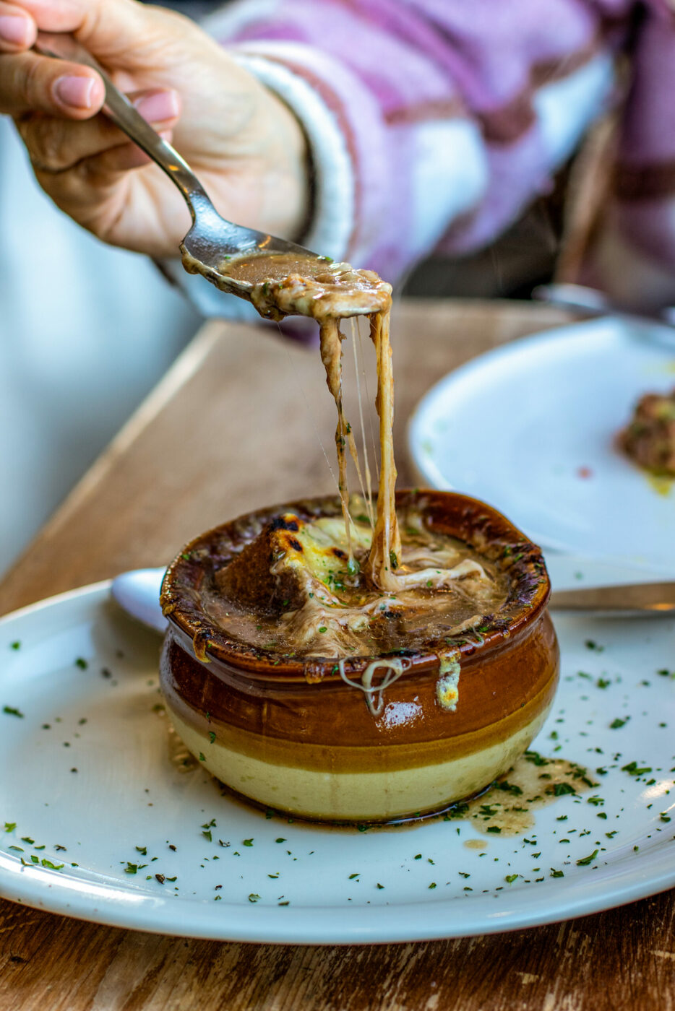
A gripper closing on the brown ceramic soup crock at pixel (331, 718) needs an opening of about 10.9 centimetres.
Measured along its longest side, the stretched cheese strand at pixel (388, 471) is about 8.4 centimetres.
